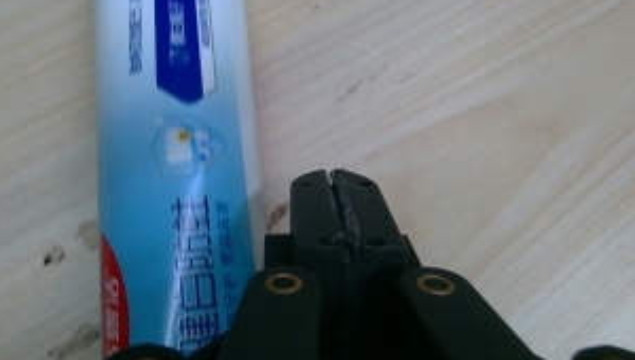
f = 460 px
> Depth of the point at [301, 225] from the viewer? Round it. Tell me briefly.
Close to 9 cm.
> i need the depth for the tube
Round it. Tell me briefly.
About 11 cm from the camera.
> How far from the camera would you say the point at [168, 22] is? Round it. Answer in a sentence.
Its depth is about 12 cm.
